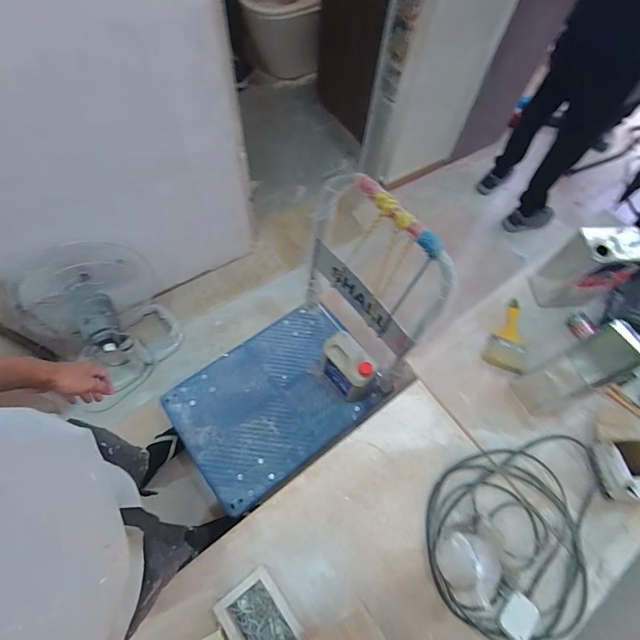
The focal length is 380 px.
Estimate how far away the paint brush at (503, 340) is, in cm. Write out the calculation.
Opposite edges: (516, 299), (486, 362)
Physical size across the view ≈ 19.4 cm
Size in pixels = √((516 − 486)² + (362 − 299)²) = 70 px
Depth = focal length × physical size ÷ size in pixels = 380 × 19.4 ÷ 70 = 105.3 cm
